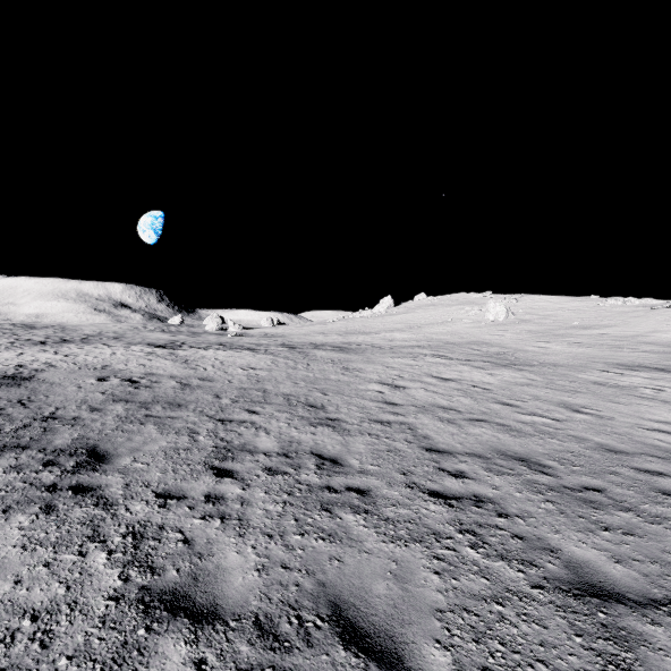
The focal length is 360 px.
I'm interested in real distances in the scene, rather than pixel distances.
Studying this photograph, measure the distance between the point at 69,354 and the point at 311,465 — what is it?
21050mm

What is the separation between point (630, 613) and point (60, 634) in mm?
5047

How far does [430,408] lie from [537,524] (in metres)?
6.44

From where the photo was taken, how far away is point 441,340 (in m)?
34.2

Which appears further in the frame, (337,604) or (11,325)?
(11,325)

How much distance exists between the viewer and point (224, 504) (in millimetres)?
5031

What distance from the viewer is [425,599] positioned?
3.45 metres

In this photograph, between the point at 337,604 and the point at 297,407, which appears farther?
the point at 297,407

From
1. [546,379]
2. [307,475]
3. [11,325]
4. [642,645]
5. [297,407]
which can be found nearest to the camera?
[642,645]

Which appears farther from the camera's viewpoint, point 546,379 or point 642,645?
point 546,379

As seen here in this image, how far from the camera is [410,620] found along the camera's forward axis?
10.4 ft

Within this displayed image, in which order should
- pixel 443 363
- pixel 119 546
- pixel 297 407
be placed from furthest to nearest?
1. pixel 443 363
2. pixel 297 407
3. pixel 119 546

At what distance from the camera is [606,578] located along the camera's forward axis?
12.8ft

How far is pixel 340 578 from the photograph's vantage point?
3.67m

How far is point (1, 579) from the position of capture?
339 centimetres

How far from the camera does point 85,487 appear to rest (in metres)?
5.30

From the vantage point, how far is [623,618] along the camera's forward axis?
11.0 ft

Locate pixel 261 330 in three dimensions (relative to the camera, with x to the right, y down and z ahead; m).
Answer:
(-12.47, -0.70, 60.83)

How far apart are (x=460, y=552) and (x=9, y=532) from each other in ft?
17.2

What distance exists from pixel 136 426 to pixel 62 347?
71.5ft

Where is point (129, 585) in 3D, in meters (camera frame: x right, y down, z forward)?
(-1.97, 2.39, 3.41)

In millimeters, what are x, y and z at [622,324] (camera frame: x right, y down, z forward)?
(26850, -920, 34026)

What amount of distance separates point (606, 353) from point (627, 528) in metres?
23.7
